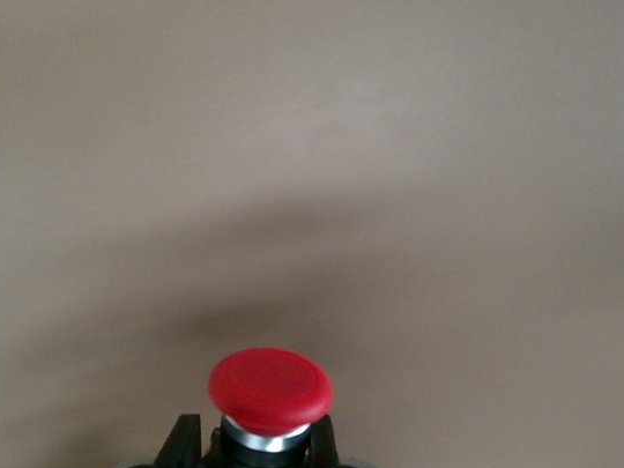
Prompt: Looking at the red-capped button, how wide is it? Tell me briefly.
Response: Roughly 3.9 centimetres.

